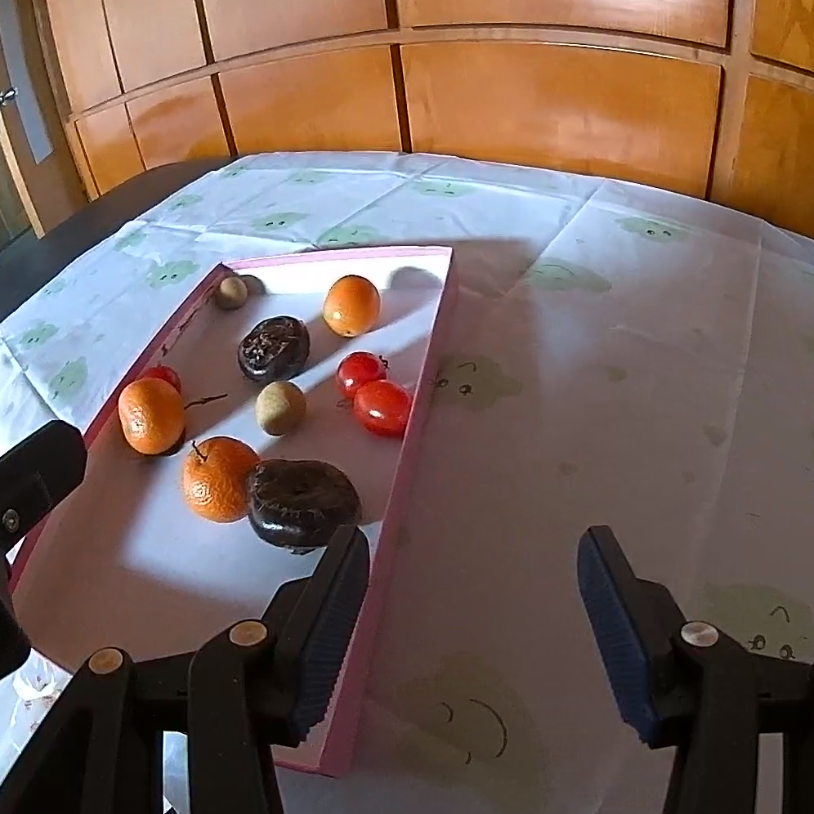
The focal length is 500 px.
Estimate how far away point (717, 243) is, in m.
0.378
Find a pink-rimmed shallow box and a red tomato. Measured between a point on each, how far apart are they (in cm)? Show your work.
Pink-rimmed shallow box: at (122, 567), depth ≈ 19.4 cm
Red tomato: at (381, 404), depth ≈ 23.2 cm
Difference in the image plane ≈ 15.2 cm
Depth difference = 23.2 - 19.4 = 3.8 cm
Distance = sqrt(difference in the image plane^2 + depth difference^2) = sqrt(15.2^2 + 3.8^2) = 15.7 cm
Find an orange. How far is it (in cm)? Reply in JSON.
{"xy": [217, 464], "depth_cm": 19.4}
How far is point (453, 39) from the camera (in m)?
0.454
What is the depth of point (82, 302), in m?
0.401
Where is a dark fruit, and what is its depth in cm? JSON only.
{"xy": [276, 350], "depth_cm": 26.5}
